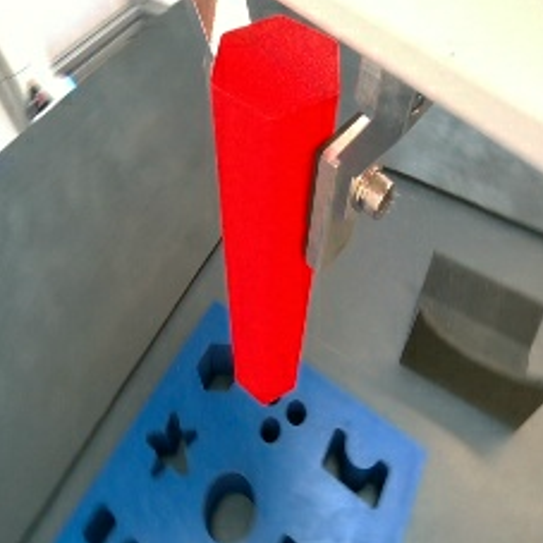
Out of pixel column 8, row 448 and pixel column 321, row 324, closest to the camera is pixel column 8, row 448.
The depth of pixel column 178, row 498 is 30.0cm.
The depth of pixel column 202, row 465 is 31.3cm.
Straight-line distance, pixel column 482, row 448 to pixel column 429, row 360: 7.8cm.
